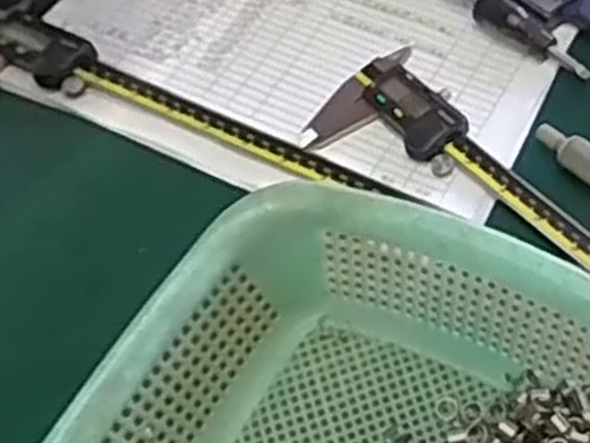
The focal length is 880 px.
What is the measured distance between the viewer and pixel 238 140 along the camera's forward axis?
0.51 m

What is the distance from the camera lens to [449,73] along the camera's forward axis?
503mm

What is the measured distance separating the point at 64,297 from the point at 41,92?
13.2 cm

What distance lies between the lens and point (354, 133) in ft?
1.62

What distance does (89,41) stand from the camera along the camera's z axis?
56.6 centimetres

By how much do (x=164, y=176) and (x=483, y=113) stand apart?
0.576 feet

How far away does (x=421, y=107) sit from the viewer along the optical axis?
48.0 cm

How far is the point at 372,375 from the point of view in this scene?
1.361ft

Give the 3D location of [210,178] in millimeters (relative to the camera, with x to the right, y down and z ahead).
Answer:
(-42, -23, 502)

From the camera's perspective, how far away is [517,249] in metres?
0.35

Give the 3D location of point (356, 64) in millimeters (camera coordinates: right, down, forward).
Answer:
(36, -91, 517)

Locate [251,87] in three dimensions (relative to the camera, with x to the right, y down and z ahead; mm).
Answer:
(-22, -77, 528)

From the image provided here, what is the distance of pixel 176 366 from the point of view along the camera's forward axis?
383mm

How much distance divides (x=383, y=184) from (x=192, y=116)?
119 mm

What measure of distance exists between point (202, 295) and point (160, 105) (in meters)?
0.18

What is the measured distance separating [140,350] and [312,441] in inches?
3.60

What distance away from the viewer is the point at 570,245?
0.43 m

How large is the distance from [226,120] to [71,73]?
9.9 centimetres
